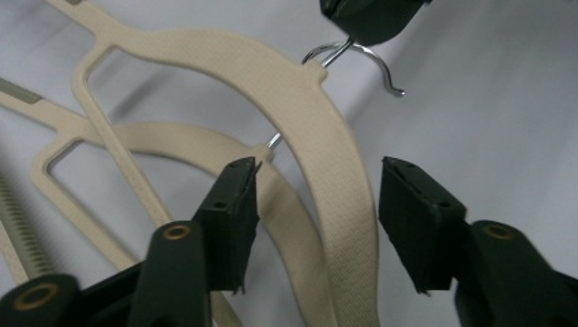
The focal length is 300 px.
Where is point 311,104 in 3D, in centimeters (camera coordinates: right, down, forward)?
(0.7, -1.9, 9.4)

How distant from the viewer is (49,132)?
5.42 inches

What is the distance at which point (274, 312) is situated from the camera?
11.2 cm

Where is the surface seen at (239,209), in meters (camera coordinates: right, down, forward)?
(-0.012, 0.011, 0.071)

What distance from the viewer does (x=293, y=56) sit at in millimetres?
157

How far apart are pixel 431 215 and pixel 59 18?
0.209 m

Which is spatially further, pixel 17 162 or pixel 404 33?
pixel 404 33

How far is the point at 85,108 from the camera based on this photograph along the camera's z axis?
13.0 centimetres

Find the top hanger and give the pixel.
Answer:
[273,70]

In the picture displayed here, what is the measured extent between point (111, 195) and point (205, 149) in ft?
0.147

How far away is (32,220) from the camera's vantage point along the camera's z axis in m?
0.124

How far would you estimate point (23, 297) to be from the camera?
4.9cm

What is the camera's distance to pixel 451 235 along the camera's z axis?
2.64 inches

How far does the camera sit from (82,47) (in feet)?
0.514

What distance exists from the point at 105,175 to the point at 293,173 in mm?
84

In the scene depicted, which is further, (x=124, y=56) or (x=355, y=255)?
(x=124, y=56)

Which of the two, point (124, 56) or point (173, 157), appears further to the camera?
point (124, 56)

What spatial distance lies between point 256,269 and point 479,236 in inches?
3.21
